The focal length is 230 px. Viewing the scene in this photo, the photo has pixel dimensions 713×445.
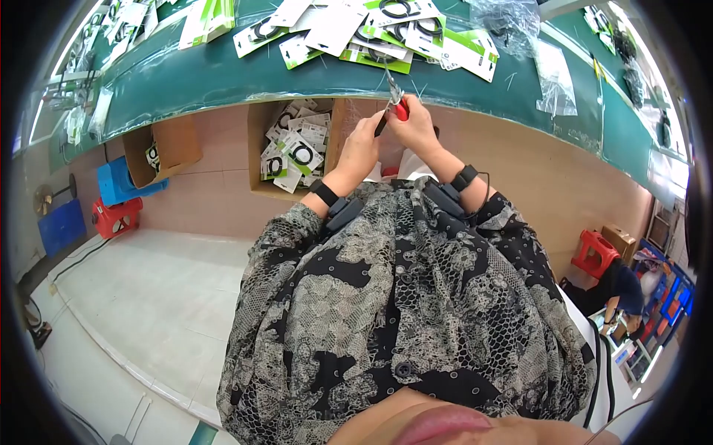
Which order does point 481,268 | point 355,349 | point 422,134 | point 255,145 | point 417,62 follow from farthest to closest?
point 255,145 → point 417,62 → point 422,134 → point 481,268 → point 355,349

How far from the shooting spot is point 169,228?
1.559m

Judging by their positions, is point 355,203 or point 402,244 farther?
point 355,203

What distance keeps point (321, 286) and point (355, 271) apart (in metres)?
0.037

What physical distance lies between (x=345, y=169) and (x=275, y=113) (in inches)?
31.65

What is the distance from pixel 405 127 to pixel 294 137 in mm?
626

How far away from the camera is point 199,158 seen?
126.7 centimetres

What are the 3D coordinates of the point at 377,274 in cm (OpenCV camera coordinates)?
(2.1, 5.4, 20.9)

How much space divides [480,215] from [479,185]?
0.048m

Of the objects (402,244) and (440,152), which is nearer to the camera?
(402,244)

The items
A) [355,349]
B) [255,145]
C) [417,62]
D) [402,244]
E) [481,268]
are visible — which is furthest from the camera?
[255,145]

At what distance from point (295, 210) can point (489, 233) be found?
31.6cm

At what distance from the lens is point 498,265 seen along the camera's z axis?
0.638 feet

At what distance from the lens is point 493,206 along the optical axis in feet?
1.022

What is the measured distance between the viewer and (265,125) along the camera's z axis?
926mm

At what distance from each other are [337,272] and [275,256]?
16.7 cm

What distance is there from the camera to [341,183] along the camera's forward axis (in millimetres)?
372

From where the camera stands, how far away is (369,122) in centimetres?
38.4

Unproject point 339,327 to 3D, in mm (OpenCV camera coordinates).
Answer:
(-13, 94, 178)

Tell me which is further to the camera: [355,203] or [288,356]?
[355,203]

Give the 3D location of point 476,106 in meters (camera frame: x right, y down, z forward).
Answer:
(0.335, -0.307, 0.508)

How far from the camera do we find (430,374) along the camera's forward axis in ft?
0.439

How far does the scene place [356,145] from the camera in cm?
36.7
